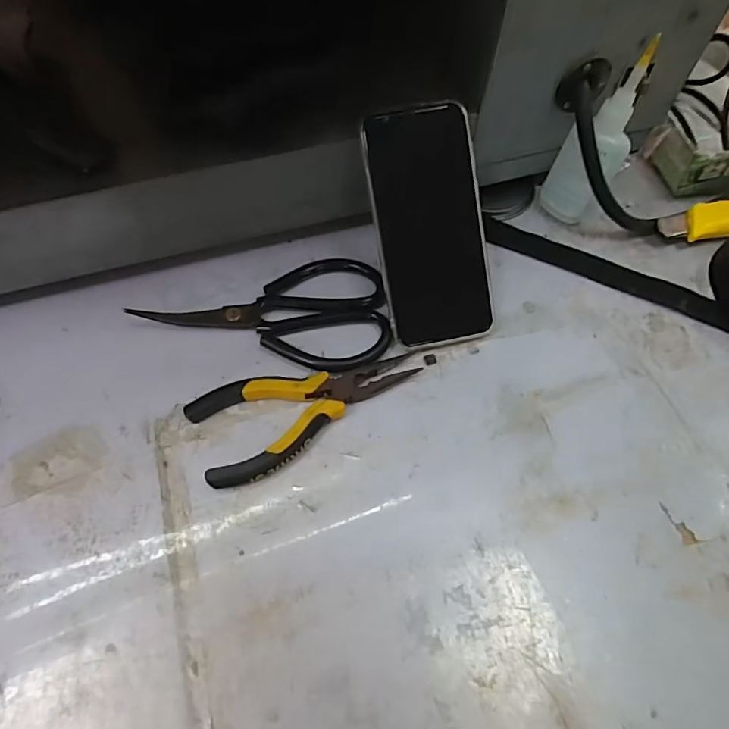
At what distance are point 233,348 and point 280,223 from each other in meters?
0.110

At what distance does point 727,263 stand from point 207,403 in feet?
1.308

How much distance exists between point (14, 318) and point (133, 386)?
0.398ft

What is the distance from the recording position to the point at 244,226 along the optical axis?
0.380 m

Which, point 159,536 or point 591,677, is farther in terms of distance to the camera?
point 159,536

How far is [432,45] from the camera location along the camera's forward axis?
31.7cm

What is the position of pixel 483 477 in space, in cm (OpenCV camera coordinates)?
(7.7, 7.2, 31.3)

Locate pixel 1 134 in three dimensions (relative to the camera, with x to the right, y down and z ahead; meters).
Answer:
(-0.237, -0.150, 0.317)

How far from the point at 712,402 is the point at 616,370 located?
0.066 meters

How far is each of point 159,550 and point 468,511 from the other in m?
0.189

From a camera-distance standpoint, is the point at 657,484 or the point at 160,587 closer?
the point at 160,587

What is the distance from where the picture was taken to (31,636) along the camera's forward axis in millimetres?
268

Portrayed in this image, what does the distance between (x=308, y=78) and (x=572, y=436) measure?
0.975 feet

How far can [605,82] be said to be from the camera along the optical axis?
0.360m

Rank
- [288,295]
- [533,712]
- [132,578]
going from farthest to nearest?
[288,295]
[132,578]
[533,712]

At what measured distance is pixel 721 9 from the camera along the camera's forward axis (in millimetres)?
350

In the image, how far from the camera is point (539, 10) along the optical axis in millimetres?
303

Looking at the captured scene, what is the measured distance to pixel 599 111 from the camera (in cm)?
35.9

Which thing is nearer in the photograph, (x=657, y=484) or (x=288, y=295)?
(x=657, y=484)

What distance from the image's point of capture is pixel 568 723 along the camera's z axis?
0.251 m

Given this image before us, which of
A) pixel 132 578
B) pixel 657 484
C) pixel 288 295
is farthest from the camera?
pixel 288 295

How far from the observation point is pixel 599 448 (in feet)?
1.052

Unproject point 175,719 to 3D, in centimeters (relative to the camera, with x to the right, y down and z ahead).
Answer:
(-9.9, 18.5, 25.4)
